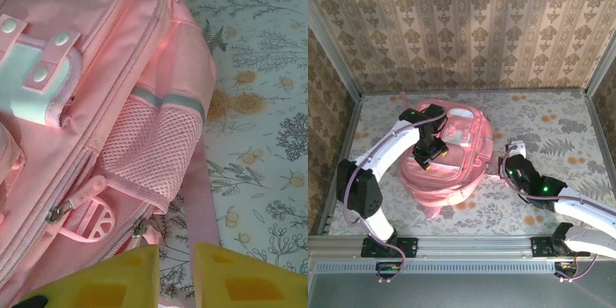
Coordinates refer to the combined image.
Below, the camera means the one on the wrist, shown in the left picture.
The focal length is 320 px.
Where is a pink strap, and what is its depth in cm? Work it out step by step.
Location: (202, 202)
Opposite edges: (185, 202), (212, 199)
Size in the image = sqrt((212 - 185)**2 + (202 - 199)**2) = 27 px
Real size ~ 2.5 cm
Depth = focal length * real size / size in the image = 320 * 2.5 / 27 = 29.6 cm
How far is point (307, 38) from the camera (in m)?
0.382
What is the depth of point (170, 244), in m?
0.268
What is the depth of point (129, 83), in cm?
25.5
